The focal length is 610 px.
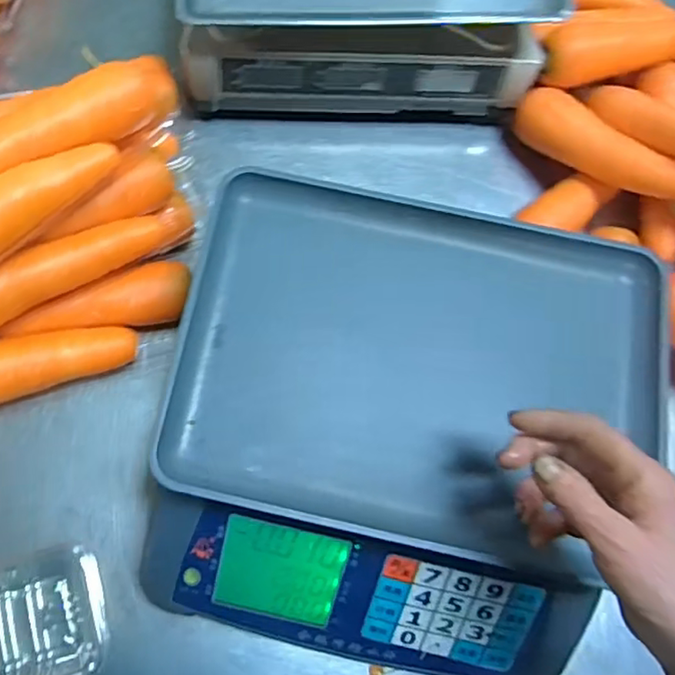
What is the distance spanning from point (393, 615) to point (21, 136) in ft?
1.463

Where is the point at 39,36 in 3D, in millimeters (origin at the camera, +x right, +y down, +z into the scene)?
(-354, -356, 665)

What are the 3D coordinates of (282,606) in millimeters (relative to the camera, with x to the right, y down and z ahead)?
(-45, 200, 459)

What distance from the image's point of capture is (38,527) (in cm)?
48.4

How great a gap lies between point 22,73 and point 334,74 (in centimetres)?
38.4

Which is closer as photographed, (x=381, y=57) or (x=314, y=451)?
(x=314, y=451)

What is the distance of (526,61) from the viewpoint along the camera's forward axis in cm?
59.3

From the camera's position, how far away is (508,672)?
0.475 m

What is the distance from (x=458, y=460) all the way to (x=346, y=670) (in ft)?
0.662

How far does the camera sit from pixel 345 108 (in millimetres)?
606

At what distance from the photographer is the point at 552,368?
1.523 feet

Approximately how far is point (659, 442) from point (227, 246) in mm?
321

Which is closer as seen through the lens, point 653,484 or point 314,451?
point 653,484

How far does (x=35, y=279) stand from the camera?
45.7 centimetres

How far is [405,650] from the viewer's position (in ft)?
1.540

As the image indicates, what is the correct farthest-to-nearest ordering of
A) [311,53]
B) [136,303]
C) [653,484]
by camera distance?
[311,53] > [136,303] > [653,484]

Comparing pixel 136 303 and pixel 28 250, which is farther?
pixel 136 303

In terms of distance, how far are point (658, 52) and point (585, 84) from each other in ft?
0.208

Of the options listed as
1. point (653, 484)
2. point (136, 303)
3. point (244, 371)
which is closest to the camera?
point (653, 484)

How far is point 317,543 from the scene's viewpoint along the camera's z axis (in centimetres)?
43.9

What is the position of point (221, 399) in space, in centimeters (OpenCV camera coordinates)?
(-8.4, 4.3, 41.8)

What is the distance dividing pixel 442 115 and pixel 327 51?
144mm

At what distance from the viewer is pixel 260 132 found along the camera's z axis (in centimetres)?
61.3
